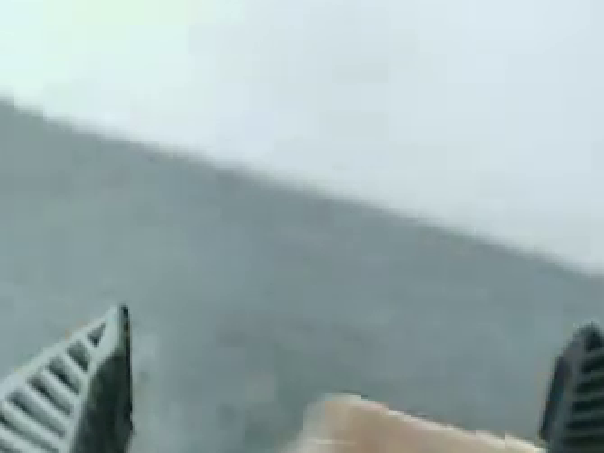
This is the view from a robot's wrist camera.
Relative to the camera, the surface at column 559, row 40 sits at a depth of 43.1 centimeters.
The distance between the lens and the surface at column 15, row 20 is 45.1 centimeters.
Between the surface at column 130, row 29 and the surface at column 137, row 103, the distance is 5.5 centimeters.
